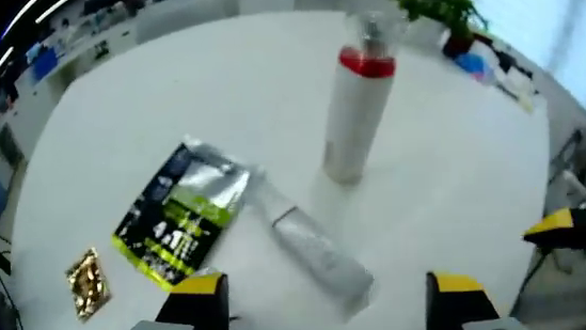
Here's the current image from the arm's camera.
Q: i wonder if the bottle seen at column 365, row 69 is wider than 9 centimetres
Return a boolean.
A: False
Q: Is the potted plant seen at column 437, row 1 nearer to the camera than the bottle seen at column 365, row 69, or the other way round? Tell me briefly.
A: Should be the bottle.
